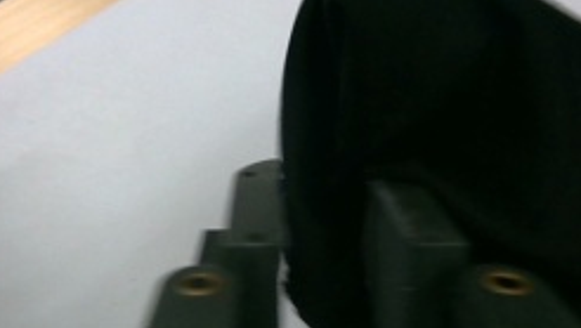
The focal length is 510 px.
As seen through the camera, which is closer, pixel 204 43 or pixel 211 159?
pixel 211 159

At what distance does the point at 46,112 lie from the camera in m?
0.246

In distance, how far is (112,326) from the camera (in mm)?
182

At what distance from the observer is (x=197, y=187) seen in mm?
209

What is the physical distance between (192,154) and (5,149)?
9.4 cm

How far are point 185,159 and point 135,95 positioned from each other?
0.162 ft

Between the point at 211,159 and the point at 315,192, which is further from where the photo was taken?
the point at 211,159

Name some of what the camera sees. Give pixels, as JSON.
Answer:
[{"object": "garment", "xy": [544, 121]}]

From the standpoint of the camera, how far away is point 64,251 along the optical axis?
202mm

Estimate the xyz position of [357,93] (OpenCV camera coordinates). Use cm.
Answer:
(1.3, -1.4, 10.2)

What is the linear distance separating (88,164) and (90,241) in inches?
1.55

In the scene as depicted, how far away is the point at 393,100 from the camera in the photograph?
0.343 feet

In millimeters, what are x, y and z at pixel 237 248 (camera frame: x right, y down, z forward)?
(-8, 13, 78)

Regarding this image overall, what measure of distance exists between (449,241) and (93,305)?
0.154m

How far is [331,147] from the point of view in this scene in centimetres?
10.3

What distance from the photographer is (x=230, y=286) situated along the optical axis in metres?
0.069

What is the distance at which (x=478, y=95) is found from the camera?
117mm

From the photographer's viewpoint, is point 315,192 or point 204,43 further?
point 204,43
